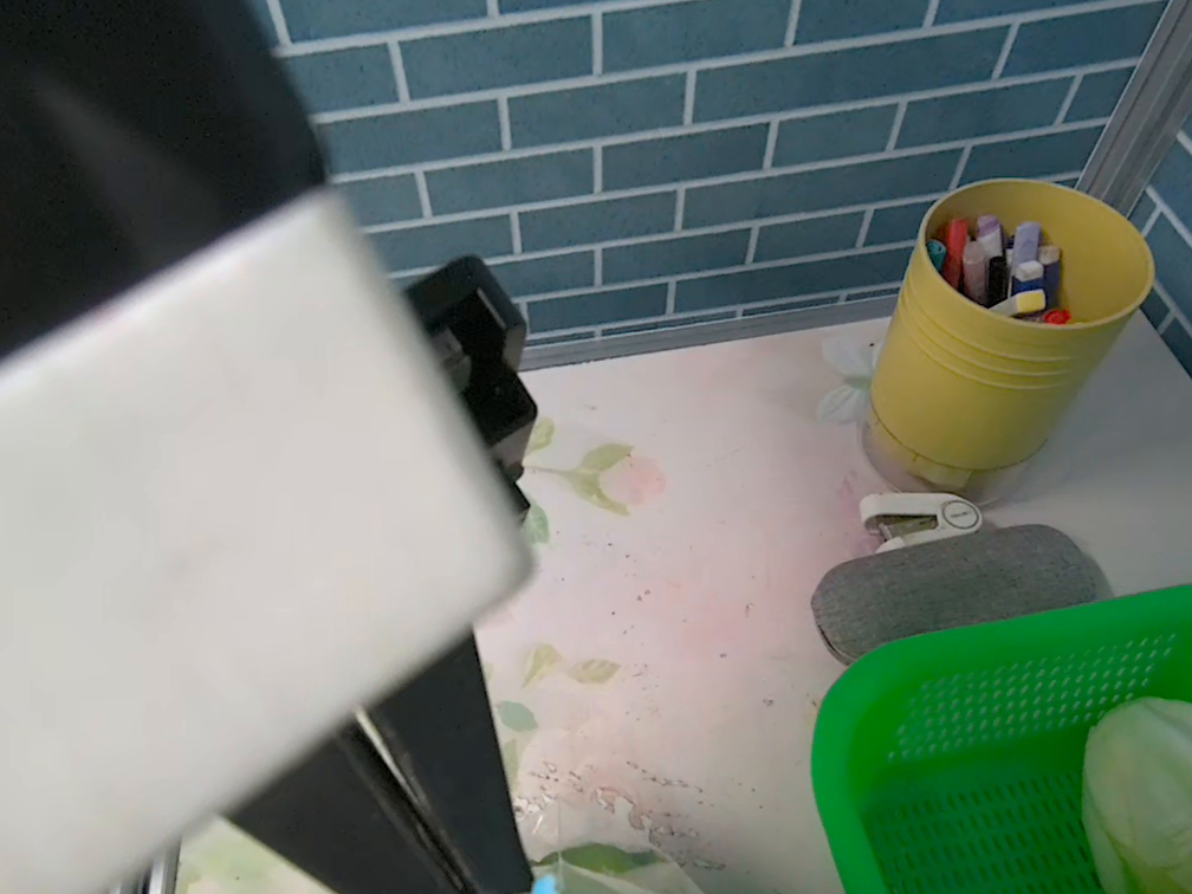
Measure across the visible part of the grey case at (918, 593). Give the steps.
Real size ~ 17.0 cm
Edges: (815, 620), (1084, 552)
Apparent size = sqrt((1084 - 815)**2 + (620 - 552)**2) = 277 px
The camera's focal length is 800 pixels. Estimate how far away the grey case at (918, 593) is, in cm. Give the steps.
Distance = focal length * real size / apparent size = 800 * 17.0 / 277 = 49.1 cm
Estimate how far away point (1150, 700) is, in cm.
40.3
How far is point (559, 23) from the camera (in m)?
0.48
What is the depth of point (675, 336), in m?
0.66
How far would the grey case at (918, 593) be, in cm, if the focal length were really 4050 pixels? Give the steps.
Distance = focal length * real size / apparent size = 4050 * 17.0 / 277 = 248.6 cm
